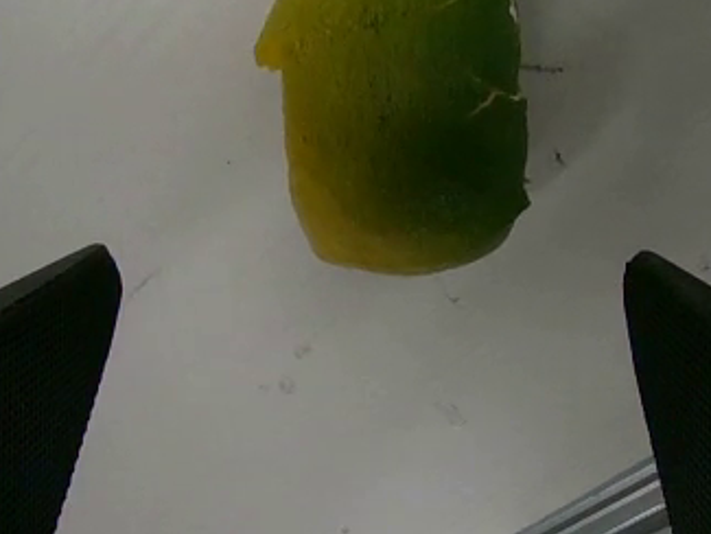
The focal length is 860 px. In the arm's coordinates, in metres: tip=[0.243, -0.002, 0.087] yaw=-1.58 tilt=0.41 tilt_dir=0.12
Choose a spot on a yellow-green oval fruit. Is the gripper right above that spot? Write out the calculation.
Yellow-green oval fruit: at (401, 101)
Spot straight below the gripper: (379, 209)
Offset right in the image ≈ 0.005 m
Offset up in the image ≈ 0.022 m
Image right, in the arm's axes = (cos(yaw), sin(yaw)) = (cos(-1.58), sin(-1.58)) = (-0.009, -1.000)
Image up, in the arm's axes = (-sin(yaw), cos(yaw)) = (1.000, -0.009)
Move = offset right × image right + offset up × image up = 0.005 × (-0.009, -1.000) + 0.022 × (1.000, -0.009) = (0.022, -0.005) m
Goal = tip + move = (0.243, -0.002) + (0.022, -0.005) = (0.265, -0.007) m
Distance to move = √(0.022² + (-0.005)²) = 0.023 m
Lined up (within 0.02 m)? 0.023 ≥ 0.02, so no
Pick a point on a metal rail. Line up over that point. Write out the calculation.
Metal rail: at (607, 532)
Spot straight below the gripper: (379, 209)
Offset right in the image ≈ 0.074 m
Offset up in the image ≈ -0.169 m
Image right, in the arm's axes = (cos(yaw), sin(yaw)) = (cos(-1.58), sin(-1.58)) = (-0.009, -1.000)
Image up, in the arm's axes = (-sin(yaw), cos(yaw)) = (1.000, -0.009)
Move = offset right × image right + offset up × image up = 0.074 × (-0.009, -1.000) + (-0.169) × (1.000, -0.009) = (-0.170, -0.072) m
Goal = tip + move = (0.243, -0.002) + (-0.170, -0.072) = (0.073, -0.074) m
Distance to move = √((-0.170)² + (-0.072)²) = 0.185 m
Lined up before the move (within 0.02 m)? 0.185 ≥ 0.02, so no
